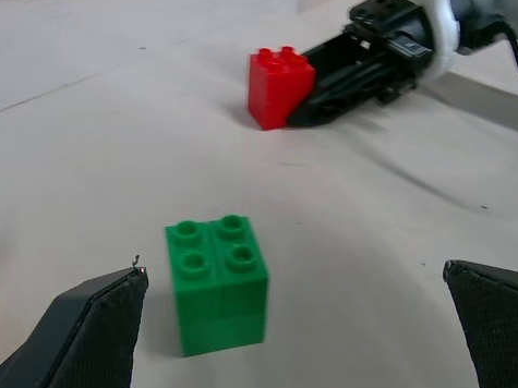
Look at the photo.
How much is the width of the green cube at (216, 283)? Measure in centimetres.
The green cube at (216, 283): about 3.0 cm.
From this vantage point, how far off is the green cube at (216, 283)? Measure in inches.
Looks like 5.3 in.
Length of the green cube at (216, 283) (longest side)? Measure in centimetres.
About 4.7 cm.
